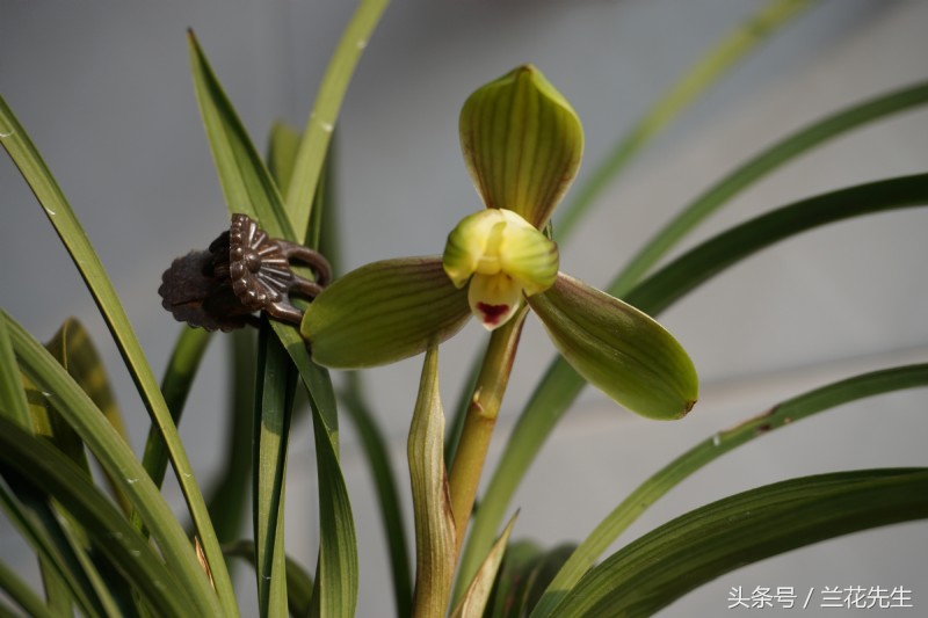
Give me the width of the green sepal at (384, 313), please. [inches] 0.5
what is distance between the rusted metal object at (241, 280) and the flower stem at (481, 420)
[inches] 1.4
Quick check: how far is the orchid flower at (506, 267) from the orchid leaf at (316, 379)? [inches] 1.2
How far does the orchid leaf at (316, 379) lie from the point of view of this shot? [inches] 6.4
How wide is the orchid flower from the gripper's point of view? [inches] 1.6
